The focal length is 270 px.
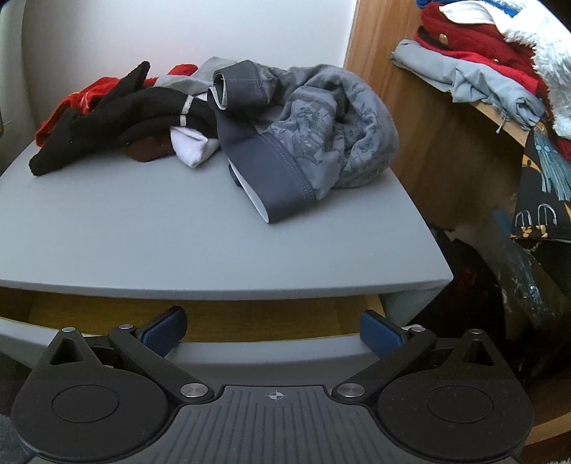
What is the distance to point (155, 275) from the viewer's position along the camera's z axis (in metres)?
0.153

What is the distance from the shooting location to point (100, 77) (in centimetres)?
28.9

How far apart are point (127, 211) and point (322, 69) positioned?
0.191m

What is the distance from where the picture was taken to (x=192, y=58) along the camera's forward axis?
1.012ft

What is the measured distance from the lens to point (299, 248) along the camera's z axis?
0.581 feet

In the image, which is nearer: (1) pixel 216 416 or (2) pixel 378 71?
(1) pixel 216 416

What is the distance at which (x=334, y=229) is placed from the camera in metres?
0.191

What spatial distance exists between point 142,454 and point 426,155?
2.025 feet

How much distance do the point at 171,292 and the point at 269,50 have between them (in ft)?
1.215

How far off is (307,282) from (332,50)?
14.74 inches

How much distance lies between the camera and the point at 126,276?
148 mm

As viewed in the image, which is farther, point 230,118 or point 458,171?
point 458,171

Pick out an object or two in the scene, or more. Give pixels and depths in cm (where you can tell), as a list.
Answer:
- wooden shelf (428, 150): 47.4 cm
- dark patterned cloth (539, 200)
- brown sock (150, 152): 21.2 cm
- white sock (193, 150): 20.7 cm

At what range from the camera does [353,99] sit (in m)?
0.170

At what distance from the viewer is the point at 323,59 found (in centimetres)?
33.4

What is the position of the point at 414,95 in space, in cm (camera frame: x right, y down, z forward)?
(24.2, -28.7, 37.3)

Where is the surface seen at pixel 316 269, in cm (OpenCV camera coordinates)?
(2.3, 0.8, 16.9)
